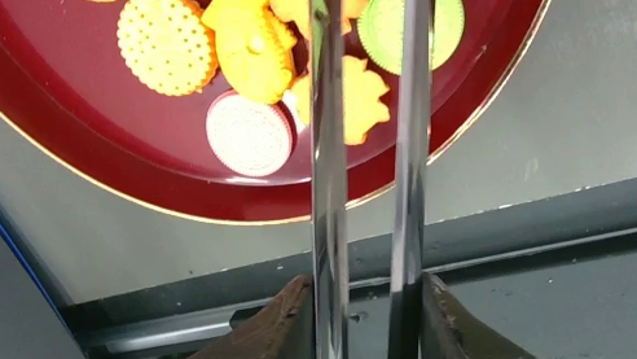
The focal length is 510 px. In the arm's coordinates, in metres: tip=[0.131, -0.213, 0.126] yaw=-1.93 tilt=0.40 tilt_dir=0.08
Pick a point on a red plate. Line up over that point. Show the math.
Red plate: at (35, 48)
Where the gripper would land: (409, 147)
Error right in the picture ≈ -0.196 m
Error up in the picture ≈ 0.044 m
Picture right, in the arm's axes = (cos(yaw), sin(yaw)) = (cos(-1.93), sin(-1.93)) = (-0.352, -0.936)
Picture up, in the arm's axes = (-sin(yaw), cos(yaw)) = (0.936, -0.352)
Move = error right × picture right + error up × picture up = -0.196 × (-0.352, -0.936) + 0.044 × (0.936, -0.352) = (0.110, 0.168) m
Goal = tip + move = (0.131, -0.213) + (0.110, 0.168) = (0.241, -0.045) m
Distance to move = √(0.110² + 0.168²) = 0.201 m
Already lined up (within 0.02 m)? 0.201 ≥ 0.02, so no
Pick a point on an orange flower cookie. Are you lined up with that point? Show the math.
Orange flower cookie: at (167, 48)
Where the gripper would land: (409, 147)
Error right in the picture ≈ -0.112 m
Error up in the picture ≈ 0.048 m
Picture right, in the arm's axes = (cos(yaw), sin(yaw)) = (cos(-1.93), sin(-1.93)) = (-0.352, -0.936)
Picture up, in the arm's axes = (-sin(yaw), cos(yaw)) = (0.936, -0.352)
Move = error right × picture right + error up × picture up = -0.112 × (-0.352, -0.936) + 0.048 × (0.936, -0.352) = (0.084, 0.088) m
Goal = tip + move = (0.131, -0.213) + (0.084, 0.088) = (0.215, -0.125) m
Distance to move = √(0.084² + 0.088²) = 0.122 m
Lined up (within 0.02 m)? 0.122 ≥ 0.02, so no
